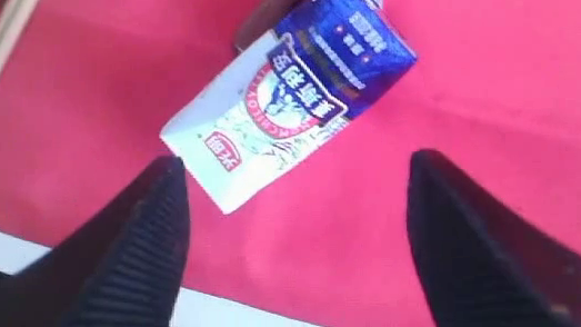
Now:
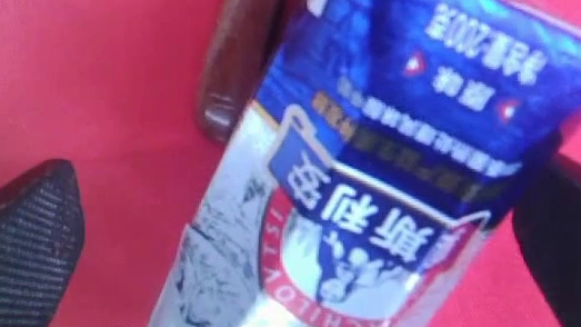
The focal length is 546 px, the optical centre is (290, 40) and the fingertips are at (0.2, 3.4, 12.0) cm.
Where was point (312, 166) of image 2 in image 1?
[286, 56]
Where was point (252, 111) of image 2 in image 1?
[269, 32]
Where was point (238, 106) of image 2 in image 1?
[261, 31]
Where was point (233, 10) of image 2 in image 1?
out of view
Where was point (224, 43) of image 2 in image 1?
[266, 6]
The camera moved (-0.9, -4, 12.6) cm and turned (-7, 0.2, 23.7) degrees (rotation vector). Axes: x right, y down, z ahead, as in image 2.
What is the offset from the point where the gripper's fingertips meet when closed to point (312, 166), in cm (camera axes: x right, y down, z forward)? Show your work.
Same point in image 1: (286, 56)
Lens distortion: small
With the camera's turn undone = (286, 56) rotated by (7, -0.2, -23.7) degrees = (277, -8)
Shift in y = -8 − 166 = -174 px
Pixels from centre = -8 − 40 = -48 px
Depth = (focal length × move down − pixels from centre × move ahead) ÷ shift = (546 × (-4) − (-48) × 12.6) ÷ (-174) = (-2184 − (-604.8)) ÷ (-174) = -1579.2 ÷ (-174) = 9.1 cm
Right of the camera = (x − centre x) × depth ÷ focal length = (312 − 290) × 9.1 ÷ 546 = 0.4 cm
Down from the camera = (y − centre y) × depth ÷ focal length = (166 − 40) × 9.1 ÷ 546 = 2.1 cm
Offset = (right, down, depth) − fingertips = (0.4, 2.1, 9.1) − (0.2, 3.4, 12.0) = (0.2, -1.3, -2.9) cm
Is that point where the fingertips would close? no
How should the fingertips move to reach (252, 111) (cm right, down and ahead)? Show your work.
Same point in image 1: (269, 32)
Lens distortion: small
With the camera's turn undone = (269, 32) rotated by (7, -0.2, -23.7) degrees = (252, -24)
Shift in y = -24 − 111 = -135 px
Pixels from centre = -24 − 40 = -64 px
Depth = (focal length × move down − pixels from centre × move ahead) ÷ shift = (546 × (-4) − (-64) × 12.6) ÷ (-135) = (-2184 − (-806.4)) ÷ (-135) = -1377.6 ÷ (-135) = 10.2 cm
Right of the camera = (x − centre x) × depth ÷ focal length = (252 − 290) × 10.2 ÷ 546 = -0.7 cm
Down from the camera = (y − centre y) × depth ÷ focal length = (111 − 40) × 10.2 ÷ 546 = 1.3 cm
Offset = (right, down, depth) − fingertips = (-0.7, 1.3, 10.2) − (0.2, 3.4, 12.0) = (-0.9, -2.1, -1.8) cm
Is that point where the fingertips would close? no
